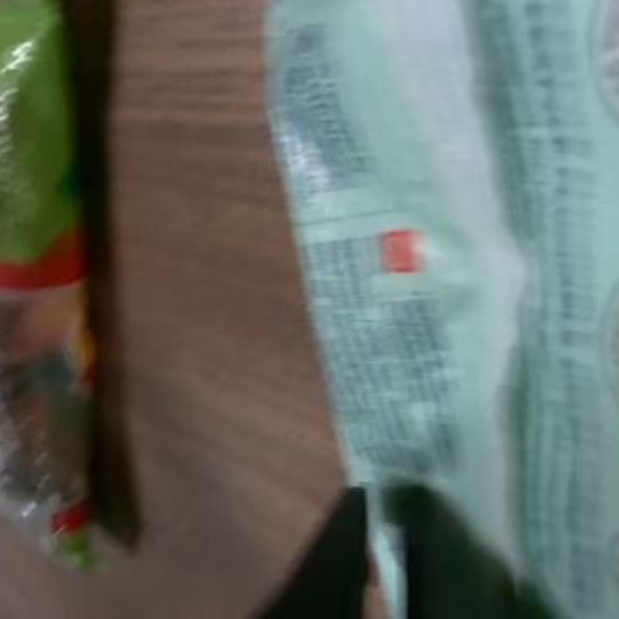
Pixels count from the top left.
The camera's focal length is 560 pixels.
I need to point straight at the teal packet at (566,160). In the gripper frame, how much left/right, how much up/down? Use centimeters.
Right by 2.5 centimeters, up by 5.8 centimeters
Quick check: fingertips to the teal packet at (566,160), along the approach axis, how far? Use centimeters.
0.7 centimeters
